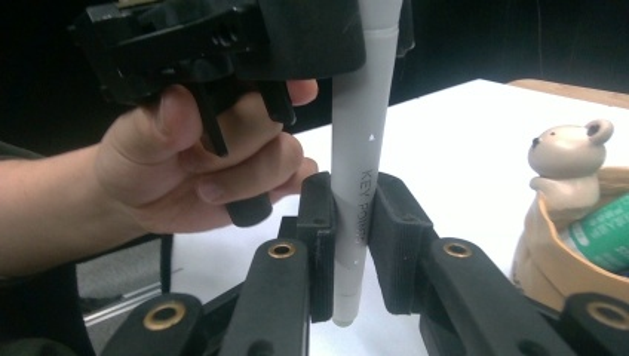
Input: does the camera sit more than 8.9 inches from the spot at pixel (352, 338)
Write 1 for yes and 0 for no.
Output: 0
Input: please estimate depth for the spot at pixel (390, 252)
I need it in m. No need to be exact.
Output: 0.08
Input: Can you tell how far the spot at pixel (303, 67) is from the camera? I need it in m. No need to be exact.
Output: 0.07
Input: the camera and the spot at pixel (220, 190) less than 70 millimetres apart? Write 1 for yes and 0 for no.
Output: 0
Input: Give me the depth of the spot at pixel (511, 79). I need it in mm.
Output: 1323
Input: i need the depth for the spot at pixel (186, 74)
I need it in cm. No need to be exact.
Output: 9
